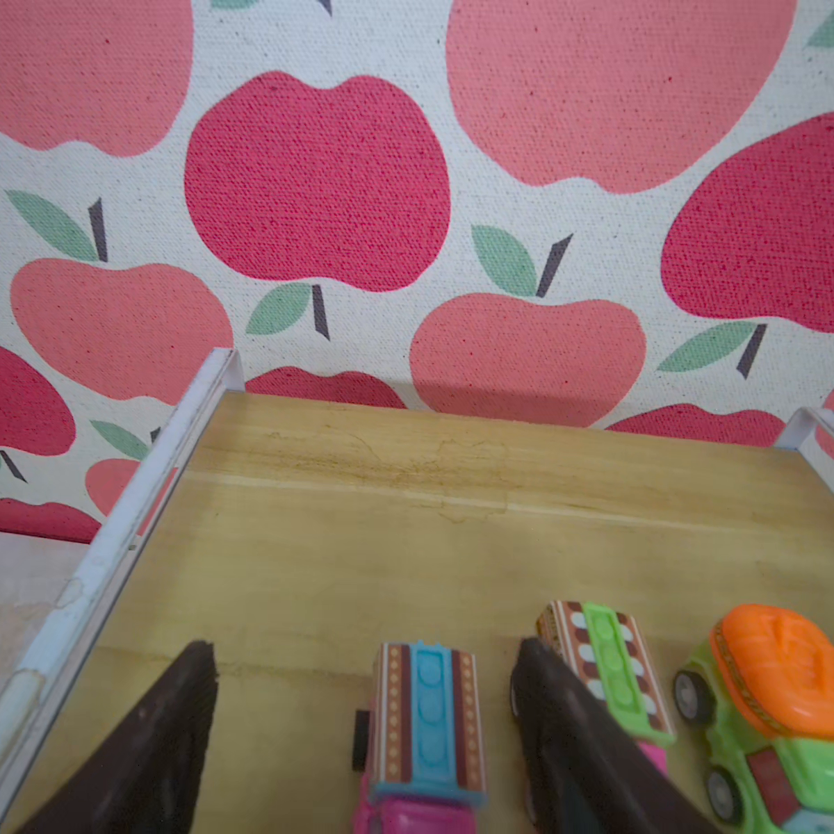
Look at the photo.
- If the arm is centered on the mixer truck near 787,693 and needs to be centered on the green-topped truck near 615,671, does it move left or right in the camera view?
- left
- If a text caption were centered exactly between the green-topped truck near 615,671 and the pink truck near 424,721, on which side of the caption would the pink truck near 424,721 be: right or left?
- left
